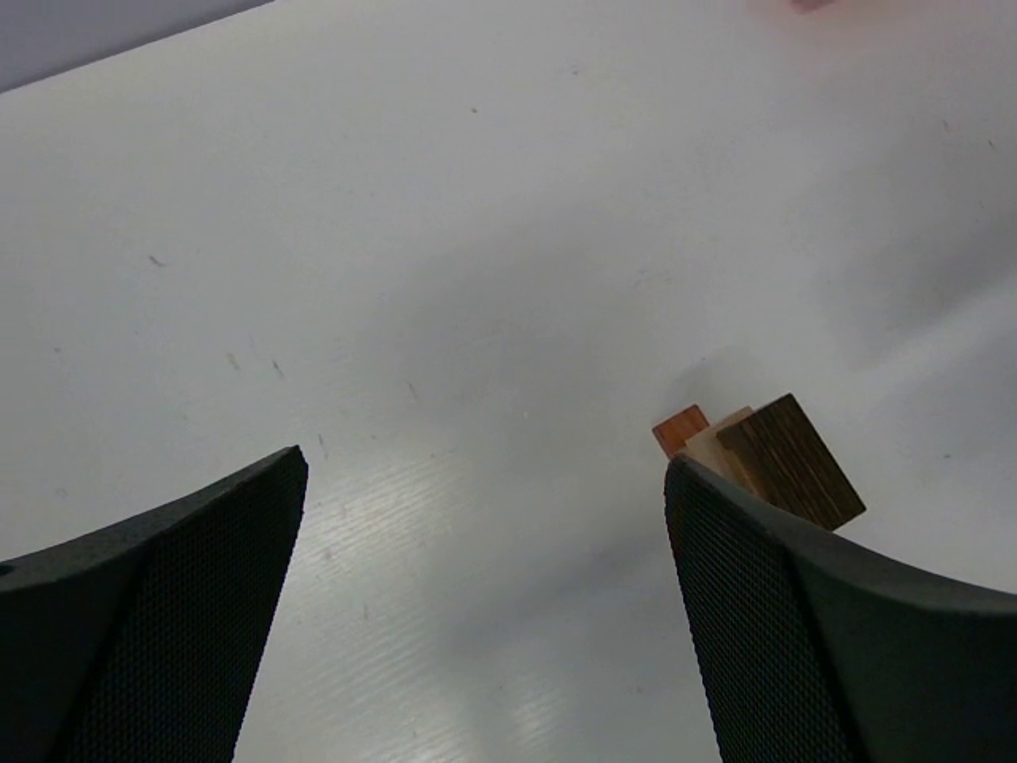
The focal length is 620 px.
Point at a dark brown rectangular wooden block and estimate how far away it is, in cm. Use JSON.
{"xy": [785, 457], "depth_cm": 27.1}
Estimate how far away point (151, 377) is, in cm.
38.5
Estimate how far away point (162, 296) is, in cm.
39.8
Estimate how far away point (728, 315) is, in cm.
41.3
